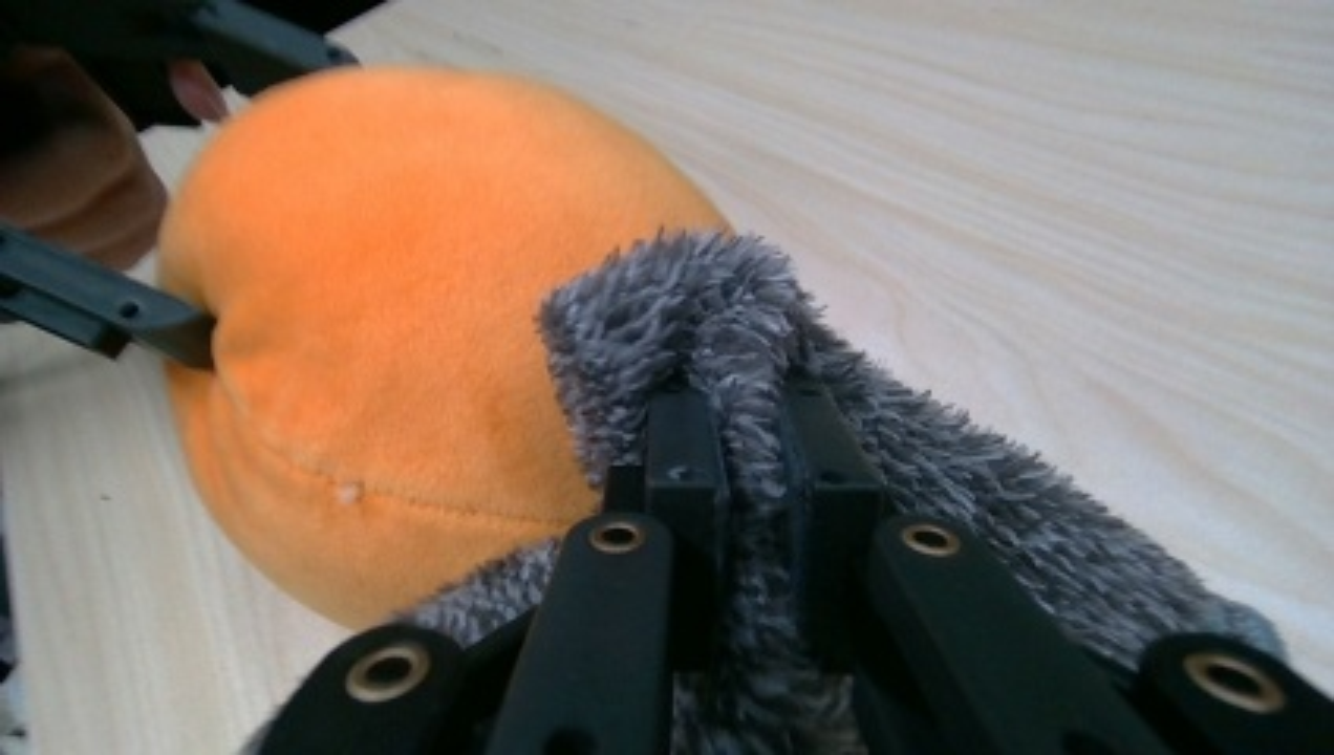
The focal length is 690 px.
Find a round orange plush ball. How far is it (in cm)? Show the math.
Location: (404, 196)
Opposite edges: (277, 581), (511, 79)
Size in pixels = √((511 - 277)² + (581 - 79)²) = 554 px
Physical size ≈ 10.4 cm
Distance = focal length · physical size / size in pixels = 690 · 10.4 / 554 = 13.0 cm
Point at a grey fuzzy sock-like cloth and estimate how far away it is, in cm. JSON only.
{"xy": [693, 306], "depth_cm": 10.1}
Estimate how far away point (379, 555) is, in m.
0.12
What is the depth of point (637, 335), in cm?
9.6
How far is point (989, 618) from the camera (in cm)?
5.5
